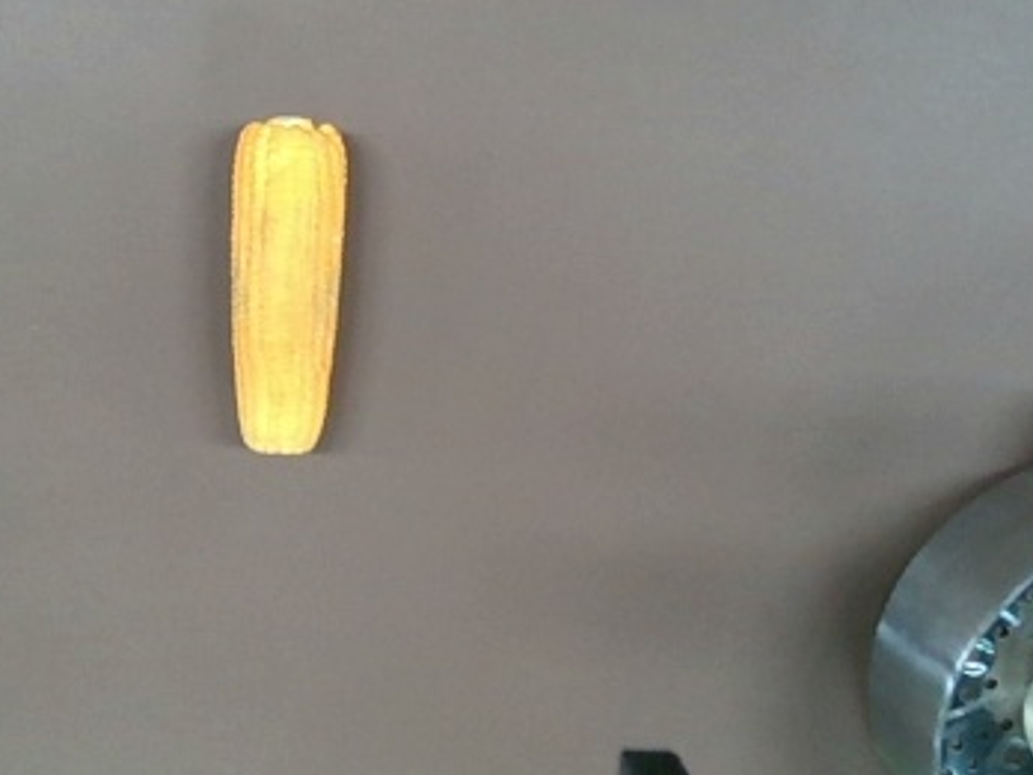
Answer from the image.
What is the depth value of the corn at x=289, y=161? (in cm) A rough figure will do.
50 centimetres
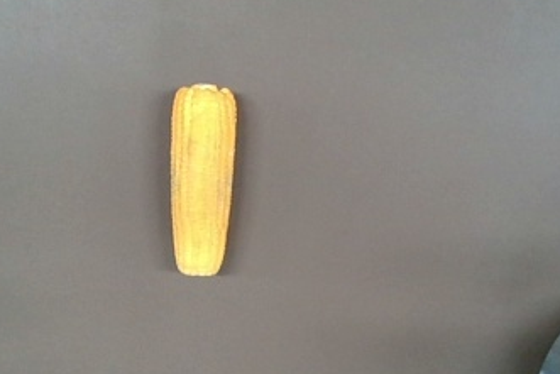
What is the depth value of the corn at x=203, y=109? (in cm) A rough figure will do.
50 centimetres
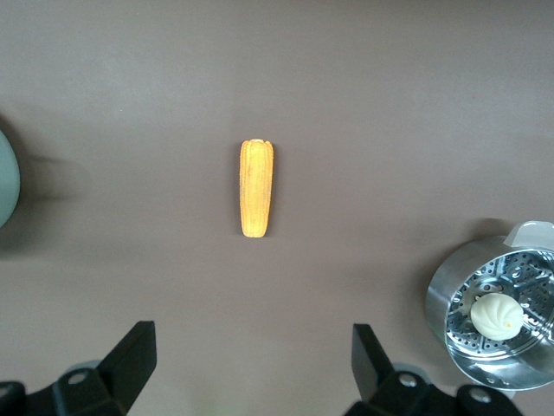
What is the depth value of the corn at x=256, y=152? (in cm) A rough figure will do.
50 centimetres
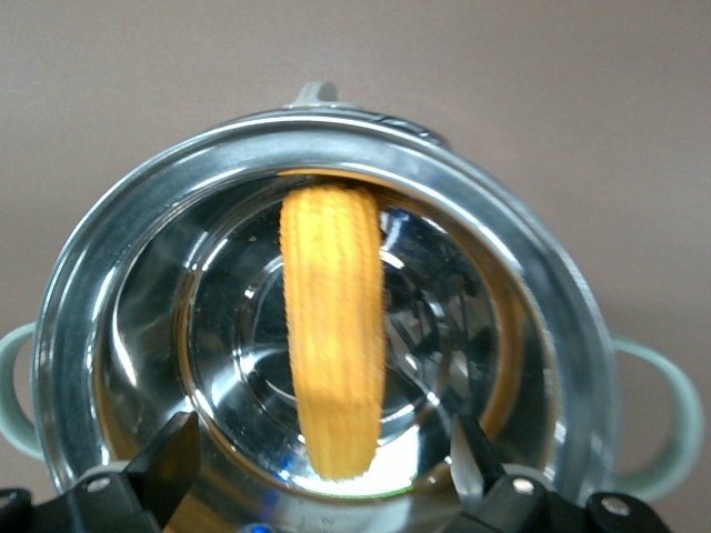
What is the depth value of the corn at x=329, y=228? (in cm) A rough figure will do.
16 centimetres
